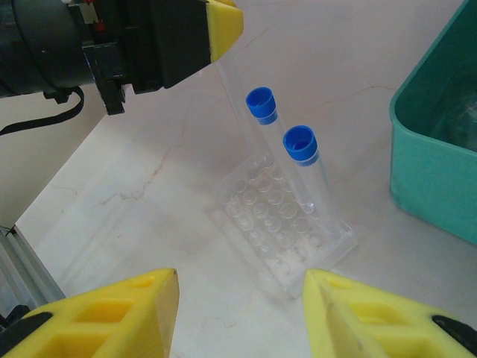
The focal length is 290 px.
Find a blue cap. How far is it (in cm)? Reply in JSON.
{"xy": [261, 101], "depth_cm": 17.3}
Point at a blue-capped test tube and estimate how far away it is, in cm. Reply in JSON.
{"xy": [300, 143], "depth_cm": 14.7}
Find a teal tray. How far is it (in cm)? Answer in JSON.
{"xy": [433, 171], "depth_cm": 17.9}
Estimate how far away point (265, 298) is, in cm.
27.3
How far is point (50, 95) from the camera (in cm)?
19.2
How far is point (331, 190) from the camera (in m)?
0.297
